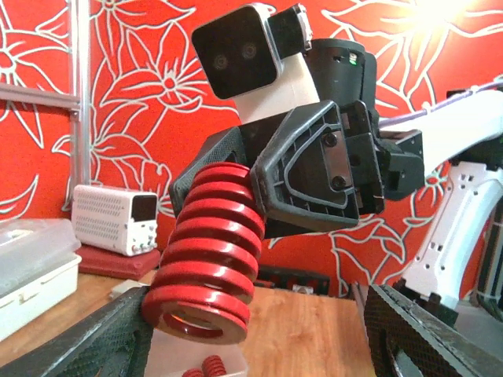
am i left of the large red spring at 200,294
no
